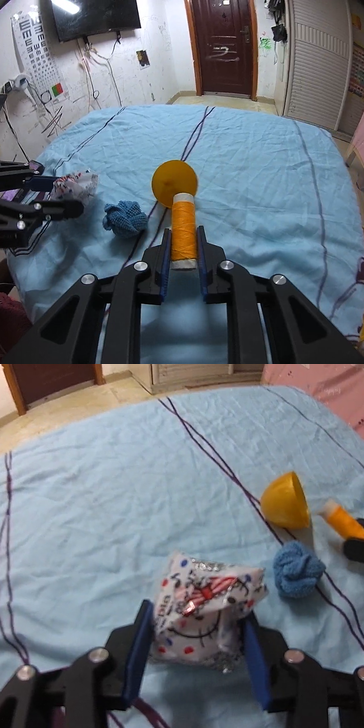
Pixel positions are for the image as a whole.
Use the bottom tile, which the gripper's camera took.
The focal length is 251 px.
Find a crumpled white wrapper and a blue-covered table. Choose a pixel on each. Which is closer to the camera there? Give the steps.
Crumpled white wrapper: pixel (206, 615), depth ≈ 9.5 cm
Blue-covered table: pixel (95, 522), depth ≈ 17.8 cm
Comparison: 9.5 < 17.8
Closer: crumpled white wrapper
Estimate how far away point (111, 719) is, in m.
0.110
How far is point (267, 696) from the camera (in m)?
0.063
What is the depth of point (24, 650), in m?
0.124
